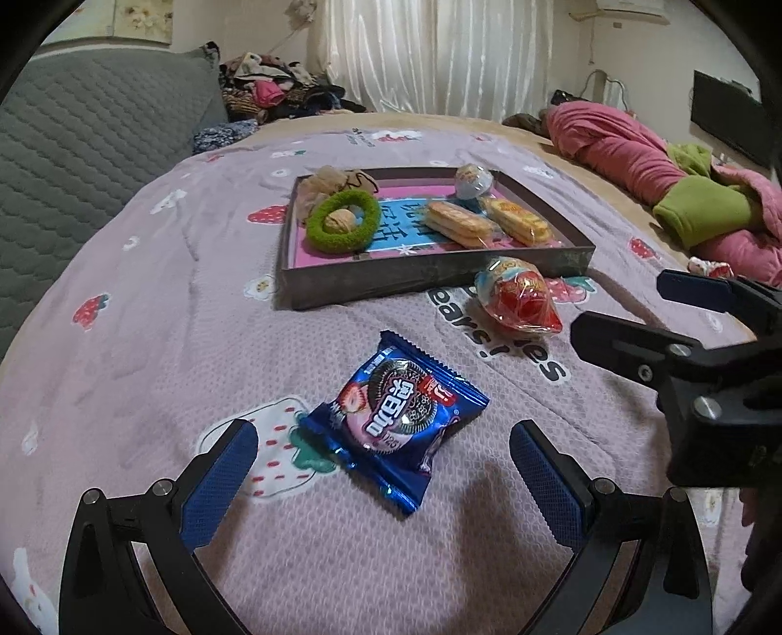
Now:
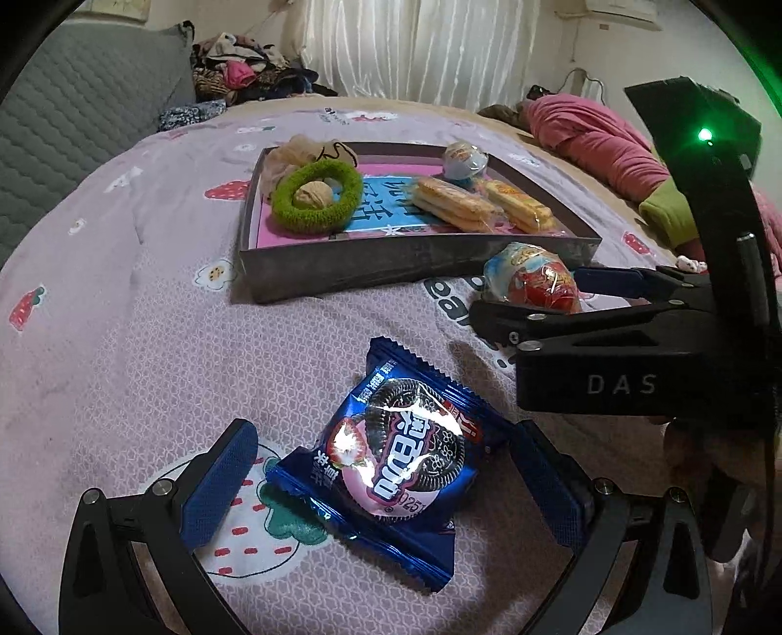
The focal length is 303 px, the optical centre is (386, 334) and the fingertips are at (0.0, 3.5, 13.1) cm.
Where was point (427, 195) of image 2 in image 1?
[436, 217]
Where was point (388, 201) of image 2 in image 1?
[404, 223]
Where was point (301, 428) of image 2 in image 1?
[325, 395]
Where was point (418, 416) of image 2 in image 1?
[406, 384]
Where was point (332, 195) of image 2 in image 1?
[355, 220]
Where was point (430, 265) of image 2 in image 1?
[436, 278]
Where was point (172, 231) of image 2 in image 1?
[221, 250]
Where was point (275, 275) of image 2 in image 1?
[310, 288]
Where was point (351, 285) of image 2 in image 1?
[369, 295]
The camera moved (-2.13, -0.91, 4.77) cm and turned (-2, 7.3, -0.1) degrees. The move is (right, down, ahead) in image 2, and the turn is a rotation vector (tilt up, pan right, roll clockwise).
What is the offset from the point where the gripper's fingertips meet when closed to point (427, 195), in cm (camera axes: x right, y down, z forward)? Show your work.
Same point in image 1: (436, 217)
Lens distortion: small
With the camera's turn undone = (436, 217) rotated by (2, -7.3, 0.1) degrees = (398, 206)
Shift in x = 398 - 427 = -29 px
Pixels from centre = 398 - 386 = 12 px
Depth = (focal length × move right - pixels from centre × move ahead) / shift = (303 × (-2.13) - 12 × 4.77) / (-29) = (-645.39 - 57.24) / (-29) = -702.63 / (-29) = 24.2 cm
Right of the camera ≈ 3.6 cm
Down from the camera ≈ -12.2 cm
From the fingertips = (right, down, depth) - fingertips = (3.6, -12.2, 24.2) - (0.0, 3.5, 13.1) = (3.6, -15.7, 11.1) cm
Between the fingers? no
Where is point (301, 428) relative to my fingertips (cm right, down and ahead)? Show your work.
Same point in image 1: (325, 395)
Lens distortion: too large to triangulate
Estimated depth ≈ 11.4 cm
Right of the camera ≈ -3.4 cm
Down from the camera ≈ 3.8 cm
From the fingertips = (right, down, depth) - fingertips = (-3.4, 3.8, 11.4) - (0.0, 3.5, 13.1) = (-3.4, 0.3, -1.7) cm
Between the fingers? maybe
